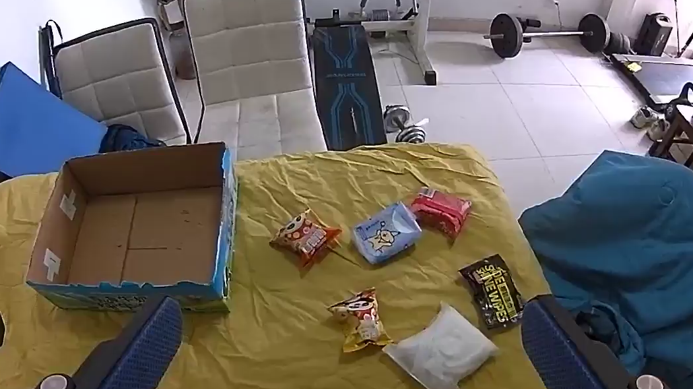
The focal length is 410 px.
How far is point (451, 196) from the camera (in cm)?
65.6
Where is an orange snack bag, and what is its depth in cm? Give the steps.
Location: (304, 237)
Edges: (287, 224), (326, 251)
Apparent size = √((326 - 287)² + (251 - 224)²) = 47 px
Physical size ≈ 7.4 cm
Depth = focal length × physical size / apparent size = 410 × 7.4 / 47 = 64.6 cm
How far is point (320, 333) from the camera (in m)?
0.533
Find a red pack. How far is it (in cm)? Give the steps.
Location: (441, 212)
Edges: (414, 197), (465, 223)
Apparent size = √((465 - 414)² + (223 - 197)²) = 57 px
Physical size ≈ 9.4 cm
Depth = focal length × physical size / apparent size = 410 × 9.4 / 57 = 67.6 cm
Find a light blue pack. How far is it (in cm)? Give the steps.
Location: (386, 235)
Edges: (358, 251), (414, 218)
Apparent size = √((414 - 358)² + (251 - 218)²) = 65 px
Physical size ≈ 10.0 cm
Depth = focal length × physical size / apparent size = 410 × 10.0 / 65 = 63.1 cm
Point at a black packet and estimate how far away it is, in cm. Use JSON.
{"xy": [494, 293], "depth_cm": 55.0}
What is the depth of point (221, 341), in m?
0.517
